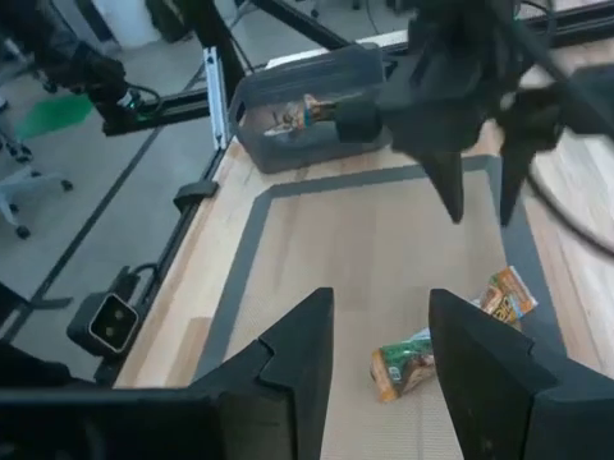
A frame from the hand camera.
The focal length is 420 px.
How much distance lies between point (528,364) and point (87,184), point to point in cm? -> ~303.3 centimeters
is point (209,330) more distant from the lens than point (224,248)
Yes or no? -> No
I want to know how far point (528,364) is from the camera. Answer in cm. -> ~6.2 centimeters
Is point (484,38) or point (495,424) the nearer one? -> Point (495,424)
From the camera's viewpoint, is point (87,184) closer in than point (315,428)? Yes or no? -> No
Give the 3D distance separating point (484,38) and point (209,330). Answer in cm. -> ~33.1 centimeters
